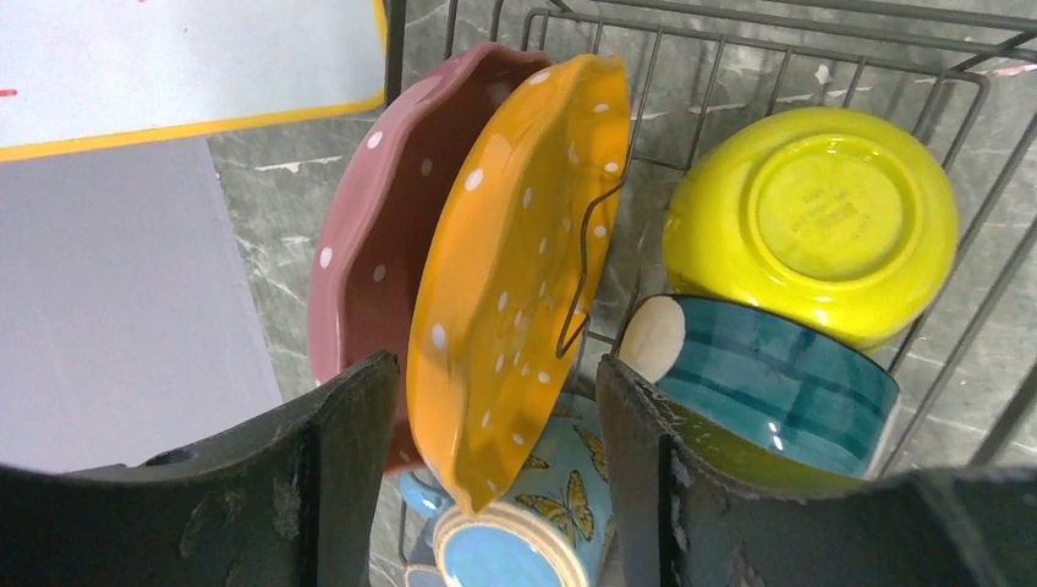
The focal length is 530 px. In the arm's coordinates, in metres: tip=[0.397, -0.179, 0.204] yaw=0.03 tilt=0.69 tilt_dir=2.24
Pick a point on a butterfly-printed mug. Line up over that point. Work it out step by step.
Butterfly-printed mug: at (535, 541)
Going straight down, the gripper lands at: (651, 229)
Offset right in the image: about -0.010 m
Offset up in the image: about -0.119 m
Image right, in the arm's axes = (cos(yaw), sin(yaw)) = (cos(0.03), sin(0.03)) = (1.000, 0.030)
Image up, in the arm's axes = (-sin(yaw), cos(yaw)) = (-0.030, 1.000)
Move = offset right * image right + offset up * image up = -0.010 * (1.000, 0.030) + (-0.119) * (-0.030, 1.000) = (-0.006, -0.119) m
Target = tip + move = (0.397, -0.179) + (-0.006, -0.119) = (0.391, -0.298) m
Length of the move = sqrt((-0.006)^2 + (-0.119)^2) = 0.119 m
Lined up before moving (within 0.02 m)? 0.119 >= 0.02, so no
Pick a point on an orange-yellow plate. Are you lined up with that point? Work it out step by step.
Orange-yellow plate: at (552, 137)
Going straight down, the gripper lands at: (651, 229)
Offset right in the image: about 0.000 m
Offset up in the image: about 0.059 m
Image right, in the arm's axes = (cos(yaw), sin(yaw)) = (cos(0.03), sin(0.03)) = (1.000, 0.030)
Image up, in the arm's axes = (-sin(yaw), cos(yaw)) = (-0.030, 1.000)
Move = offset right * image right + offset up * image up = 0.000 * (1.000, 0.030) + 0.059 * (-0.030, 1.000) = (-0.002, 0.059) m
Target = tip + move = (0.397, -0.179) + (-0.002, 0.059) = (0.395, -0.120) m
Length of the move = sqrt((-0.002)^2 + 0.059^2) = 0.059 m
Lined up (within 0.02 m)? 0.059 >= 0.02, so no
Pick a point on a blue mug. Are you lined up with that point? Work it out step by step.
Blue mug: at (744, 366)
Going straight down, the gripper lands at: (651, 229)
Offset right in the image: about 0.063 m
Offset up in the image: about -0.020 m
Image right, in the arm's axes = (cos(yaw), sin(yaw)) = (cos(0.03), sin(0.03)) = (1.000, 0.030)
Image up, in the arm's axes = (-sin(yaw), cos(yaw)) = (-0.030, 1.000)
Move = offset right * image right + offset up * image up = 0.063 * (1.000, 0.030) + (-0.020) * (-0.030, 1.000) = (0.064, -0.018) m
Target = tip + move = (0.397, -0.179) + (0.064, -0.018) = (0.461, -0.197) m
Length of the move = sqrt(0.064^2 + (-0.018)^2) = 0.066 m
Lined up (within 0.02 m)? 0.066 >= 0.02, so no
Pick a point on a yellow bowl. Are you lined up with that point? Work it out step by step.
Yellow bowl: at (811, 229)
Going straight down, the gripper lands at: (651, 229)
Offset right in the image: about 0.078 m
Offset up in the image: about 0.027 m
Image right, in the arm's axes = (cos(yaw), sin(yaw)) = (cos(0.03), sin(0.03)) = (1.000, 0.030)
Image up, in the arm's axes = (-sin(yaw), cos(yaw)) = (-0.030, 1.000)
Move = offset right * image right + offset up * image up = 0.078 * (1.000, 0.030) + 0.027 * (-0.030, 1.000) = (0.077, 0.029) m
Target = tip + move = (0.397, -0.179) + (0.077, 0.029) = (0.474, -0.150) m
Length of the move = sqrt(0.077^2 + 0.029^2) = 0.082 m
Lined up (within 0.02 m)? 0.082 >= 0.02, so no
